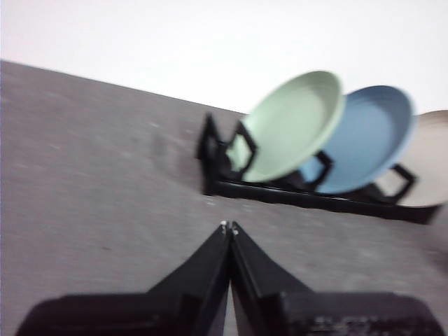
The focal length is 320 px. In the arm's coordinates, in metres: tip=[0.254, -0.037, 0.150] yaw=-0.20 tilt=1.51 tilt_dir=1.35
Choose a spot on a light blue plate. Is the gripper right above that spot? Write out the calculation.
Light blue plate: pixel (369, 139)
Going straight down, the gripper lands: below the image
Offset right in the image ≈ 0.226 m
Offset up in the image ≈ 0.348 m
Image right, in the arm's axes = (cos(yaw), sin(yaw)) = (cos(-0.20), sin(-0.20)) = (0.980, -0.199)
Image up, in the arm's axes = (-sin(yaw), cos(yaw)) = (0.199, 0.980)
Move = offset right · image right + offset up · image up = 0.226 · (0.980, -0.199) + 0.348 · (0.199, 0.980) = (0.291, 0.296) m
Target = tip + move = (0.254, -0.037) + (0.291, 0.296) = (0.545, 0.259) m
Distance to move = √(0.291² + 0.296²) = 0.415 m
Lined up (within 0.02 m)? 0.415 ≥ 0.02, so no
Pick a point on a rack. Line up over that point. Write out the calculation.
Rack: pixel (290, 189)
Going straight down, the gripper lands: below the image
Offset right in the image ≈ 0.127 m
Offset up in the image ≈ 0.301 m
Image right, in the arm's axes = (cos(yaw), sin(yaw)) = (cos(-0.20), sin(-0.20)) = (0.980, -0.199)
Image up, in the arm's axes = (-sin(yaw), cos(yaw)) = (0.199, 0.980)
Move = offset right · image right + offset up · image up = 0.127 · (0.980, -0.199) + 0.301 · (0.199, 0.980) = (0.184, 0.270) m
Target = tip + move = (0.254, -0.037) + (0.184, 0.270) = (0.438, 0.233) m
Distance to move = √(0.184² + 0.270²) = 0.327 m
Lined up before the move (within 0.02 m)? 0.327 ≥ 0.02, so no
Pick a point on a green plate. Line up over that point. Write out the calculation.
Green plate: pixel (292, 122)
Going straight down, the gripper lands: below the image
Offset right in the image ≈ 0.110 m
Offset up in the image ≈ 0.361 m
Image right, in the arm's axes = (cos(yaw), sin(yaw)) = (cos(-0.20), sin(-0.20)) = (0.980, -0.199)
Image up, in the arm's axes = (-sin(yaw), cos(yaw)) = (0.199, 0.980)
Move = offset right · image right + offset up · image up = 0.110 · (0.980, -0.199) + 0.361 · (0.199, 0.980) = (0.180, 0.332) m
Target = tip + move = (0.254, -0.037) + (0.180, 0.332) = (0.434, 0.295) m
Distance to move = √(0.180² + 0.332²) = 0.378 m
Lined up before the move (within 0.02 m)? 0.378 ≥ 0.02, so no
